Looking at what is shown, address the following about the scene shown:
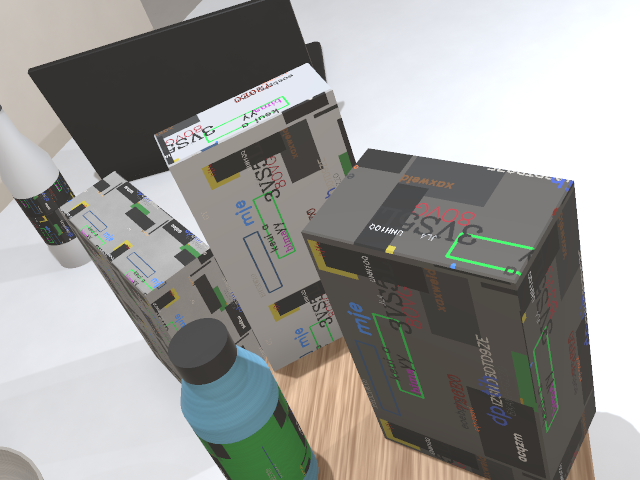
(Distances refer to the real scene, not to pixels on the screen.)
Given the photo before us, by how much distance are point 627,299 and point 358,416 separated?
361mm

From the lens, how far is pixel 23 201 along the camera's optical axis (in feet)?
3.02

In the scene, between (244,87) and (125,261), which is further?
(244,87)

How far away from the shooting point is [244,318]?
25.85 inches

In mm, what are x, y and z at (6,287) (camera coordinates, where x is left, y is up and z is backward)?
(391, -59, -1003)

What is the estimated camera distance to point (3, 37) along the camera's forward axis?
1365mm

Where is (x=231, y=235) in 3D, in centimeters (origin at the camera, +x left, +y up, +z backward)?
(4.9, 0.2, -44.1)

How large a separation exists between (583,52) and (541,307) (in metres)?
0.78

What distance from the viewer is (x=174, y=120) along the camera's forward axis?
1.03m

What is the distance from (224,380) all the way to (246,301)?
9.8 cm

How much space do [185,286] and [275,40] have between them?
0.44m

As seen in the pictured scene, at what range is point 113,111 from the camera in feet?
3.30

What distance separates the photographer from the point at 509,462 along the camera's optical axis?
1.289 feet

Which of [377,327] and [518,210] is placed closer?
[518,210]

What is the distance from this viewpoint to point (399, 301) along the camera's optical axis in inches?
13.57

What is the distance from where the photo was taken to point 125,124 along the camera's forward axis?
3.354 feet

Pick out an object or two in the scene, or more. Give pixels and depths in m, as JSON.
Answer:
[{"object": "laptop", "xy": [169, 80], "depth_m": 0.979}, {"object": "box", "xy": [266, 201], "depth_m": 0.437}]

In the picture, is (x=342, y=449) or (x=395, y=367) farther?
(x=342, y=449)
